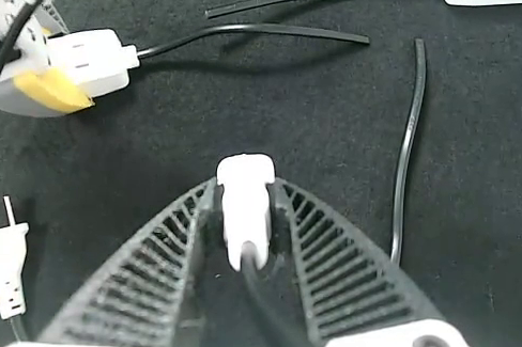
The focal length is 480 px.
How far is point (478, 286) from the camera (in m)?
0.219
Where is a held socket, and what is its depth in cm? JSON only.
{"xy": [88, 62], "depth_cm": 23.9}
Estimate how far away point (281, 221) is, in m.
0.121
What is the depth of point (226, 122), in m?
0.248
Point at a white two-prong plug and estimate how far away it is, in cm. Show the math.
Location: (245, 202)
Edge pixels: (223, 214), (269, 209)
Span in pixels = √((269 - 223)² + (214 - 209)²) = 46 px
Real span ≈ 1.2 cm
Depth = focal length × real span / span in pixels = 480 × 1.2 / 46 = 12.5 cm
